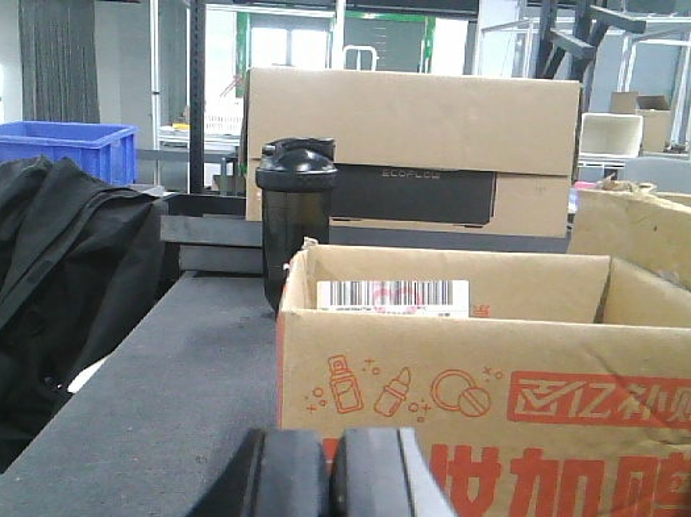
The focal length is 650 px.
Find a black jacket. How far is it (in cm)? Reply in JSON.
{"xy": [17, 290], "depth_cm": 104.5}
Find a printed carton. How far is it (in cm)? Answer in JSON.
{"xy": [504, 436], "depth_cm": 26.5}
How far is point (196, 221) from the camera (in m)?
0.92
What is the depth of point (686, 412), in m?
0.26
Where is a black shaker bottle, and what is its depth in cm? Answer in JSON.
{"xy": [296, 217], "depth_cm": 72.2}
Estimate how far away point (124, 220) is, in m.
1.05
